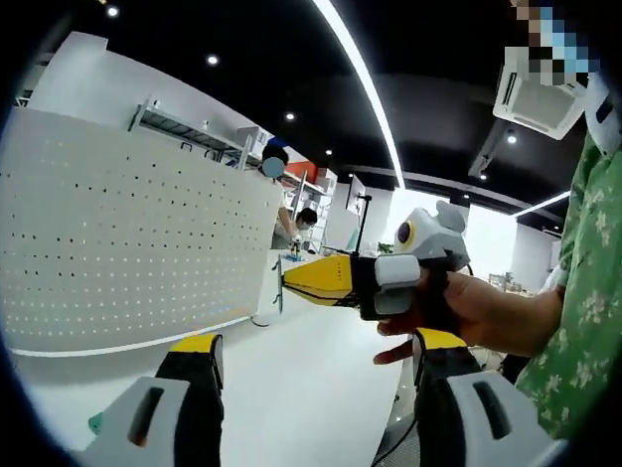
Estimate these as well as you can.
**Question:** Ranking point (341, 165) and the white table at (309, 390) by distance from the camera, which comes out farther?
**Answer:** point (341, 165)

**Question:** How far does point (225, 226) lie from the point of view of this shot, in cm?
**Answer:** 41.3

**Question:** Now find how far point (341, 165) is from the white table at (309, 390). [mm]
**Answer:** 5492

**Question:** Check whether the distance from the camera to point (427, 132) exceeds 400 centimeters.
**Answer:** no

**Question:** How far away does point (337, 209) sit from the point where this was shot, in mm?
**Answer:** 5461

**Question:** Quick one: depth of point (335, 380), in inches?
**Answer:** 13.9

